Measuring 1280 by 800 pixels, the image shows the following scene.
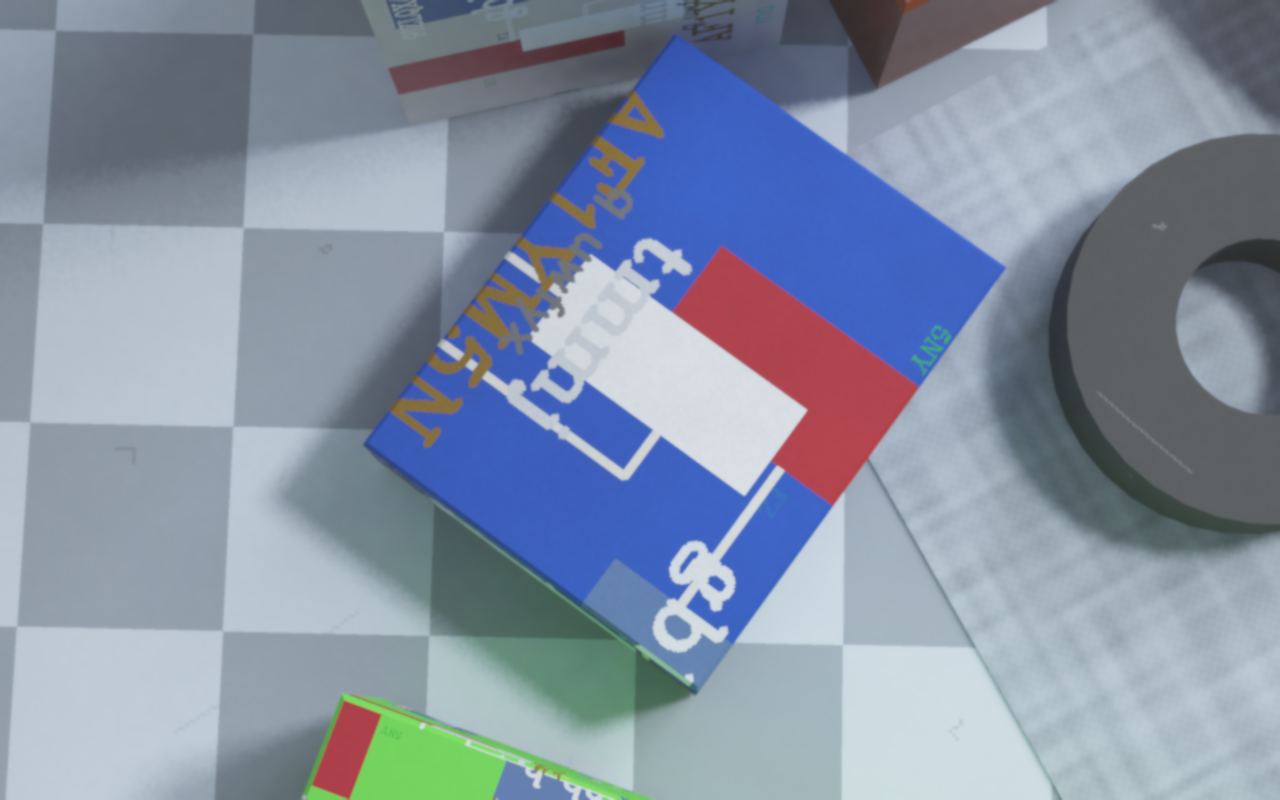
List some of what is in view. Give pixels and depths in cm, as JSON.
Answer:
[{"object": "box", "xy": [684, 362], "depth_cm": 38.0}]

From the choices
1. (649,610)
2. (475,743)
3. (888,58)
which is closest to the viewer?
(475,743)

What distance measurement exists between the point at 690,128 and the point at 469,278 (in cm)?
5.5

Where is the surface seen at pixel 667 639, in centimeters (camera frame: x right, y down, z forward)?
(0.5, 4.1, 37.3)

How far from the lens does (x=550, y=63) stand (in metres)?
0.398

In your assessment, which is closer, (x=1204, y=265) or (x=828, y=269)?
(x=828, y=269)

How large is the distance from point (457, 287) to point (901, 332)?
0.086 metres

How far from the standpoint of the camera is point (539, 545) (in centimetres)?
37.5

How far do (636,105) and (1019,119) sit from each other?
7.8 centimetres

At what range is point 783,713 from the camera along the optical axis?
1.314 ft

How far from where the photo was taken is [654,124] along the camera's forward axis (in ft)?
1.268

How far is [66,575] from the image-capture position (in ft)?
1.329

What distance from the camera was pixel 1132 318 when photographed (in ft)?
1.283

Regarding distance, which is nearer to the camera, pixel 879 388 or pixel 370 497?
pixel 879 388

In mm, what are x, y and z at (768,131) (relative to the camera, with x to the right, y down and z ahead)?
(23, -47, 386)

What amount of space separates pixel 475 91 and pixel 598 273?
4.7 cm

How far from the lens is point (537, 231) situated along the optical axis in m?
0.384

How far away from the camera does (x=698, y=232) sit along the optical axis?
383mm
